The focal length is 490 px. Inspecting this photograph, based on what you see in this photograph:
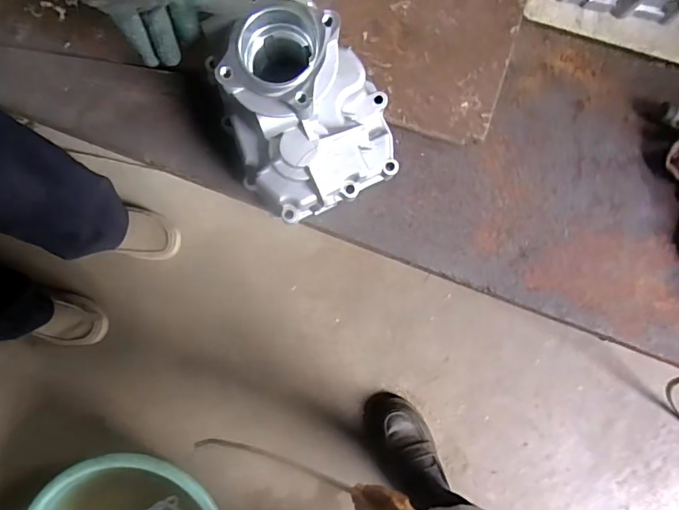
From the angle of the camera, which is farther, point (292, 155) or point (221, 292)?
point (221, 292)

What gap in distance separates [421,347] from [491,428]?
211 millimetres

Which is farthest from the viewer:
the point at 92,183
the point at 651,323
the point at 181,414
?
the point at 181,414

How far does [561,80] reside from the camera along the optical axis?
2.150 feet

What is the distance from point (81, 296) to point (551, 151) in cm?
89.1

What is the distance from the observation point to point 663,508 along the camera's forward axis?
40.58 inches

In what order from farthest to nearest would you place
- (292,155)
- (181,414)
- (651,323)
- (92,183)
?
(181,414)
(92,183)
(651,323)
(292,155)

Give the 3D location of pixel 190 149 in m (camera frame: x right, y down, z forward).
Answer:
(-0.192, -0.135, 0.614)

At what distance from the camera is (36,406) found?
96.1cm

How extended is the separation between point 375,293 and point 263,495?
47.5 centimetres

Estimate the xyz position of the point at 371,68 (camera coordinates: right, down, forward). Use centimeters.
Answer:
(3.9, -23.7, 62.9)

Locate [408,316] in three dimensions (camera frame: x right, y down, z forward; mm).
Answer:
(137, 124, 1018)

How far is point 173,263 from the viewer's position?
1.025 m

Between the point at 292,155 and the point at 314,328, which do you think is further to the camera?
the point at 314,328

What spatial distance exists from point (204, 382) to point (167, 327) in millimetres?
140

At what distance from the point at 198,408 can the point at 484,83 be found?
31.90 inches

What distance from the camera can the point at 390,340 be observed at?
1.019 metres

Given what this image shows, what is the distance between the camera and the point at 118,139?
60.1cm

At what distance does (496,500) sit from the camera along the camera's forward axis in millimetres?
1002

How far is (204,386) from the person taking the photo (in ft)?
3.335

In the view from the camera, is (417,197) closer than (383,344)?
Yes

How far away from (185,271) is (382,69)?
0.618 m

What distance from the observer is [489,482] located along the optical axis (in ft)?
3.310
